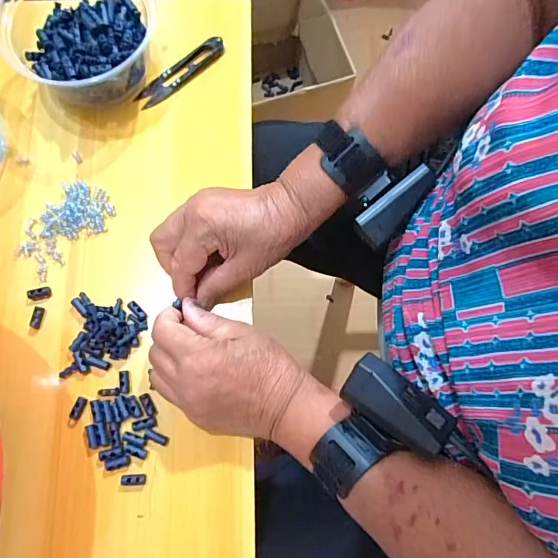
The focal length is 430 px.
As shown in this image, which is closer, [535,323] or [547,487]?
[547,487]

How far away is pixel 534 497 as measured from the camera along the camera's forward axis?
0.20 m

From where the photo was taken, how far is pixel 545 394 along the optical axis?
20.0 centimetres

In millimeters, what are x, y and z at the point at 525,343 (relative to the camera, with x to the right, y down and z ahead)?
(129, 35, 227)

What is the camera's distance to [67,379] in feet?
1.14

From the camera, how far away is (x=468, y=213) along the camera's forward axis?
256 mm

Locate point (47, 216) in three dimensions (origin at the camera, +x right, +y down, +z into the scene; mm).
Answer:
(-209, -55, 386)

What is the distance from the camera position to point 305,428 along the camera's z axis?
291 mm

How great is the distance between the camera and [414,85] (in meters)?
0.31

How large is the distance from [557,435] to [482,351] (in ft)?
0.23

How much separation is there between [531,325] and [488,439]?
0.07 meters

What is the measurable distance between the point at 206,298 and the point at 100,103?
0.22m

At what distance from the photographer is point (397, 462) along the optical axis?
267 millimetres

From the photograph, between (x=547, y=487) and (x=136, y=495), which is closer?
(x=547, y=487)

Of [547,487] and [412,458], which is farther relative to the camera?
[412,458]

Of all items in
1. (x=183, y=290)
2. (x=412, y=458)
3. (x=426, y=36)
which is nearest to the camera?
(x=412, y=458)

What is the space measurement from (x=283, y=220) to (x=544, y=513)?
0.23 m

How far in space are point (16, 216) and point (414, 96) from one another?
34.9 cm

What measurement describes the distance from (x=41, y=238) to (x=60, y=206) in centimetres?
3.4

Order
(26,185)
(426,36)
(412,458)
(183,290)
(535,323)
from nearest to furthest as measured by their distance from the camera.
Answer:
(535,323) → (412,458) → (426,36) → (183,290) → (26,185)

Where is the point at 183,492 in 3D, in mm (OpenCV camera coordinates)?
(-77, 171, 327)

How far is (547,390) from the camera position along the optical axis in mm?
200

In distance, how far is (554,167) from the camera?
0.20 metres
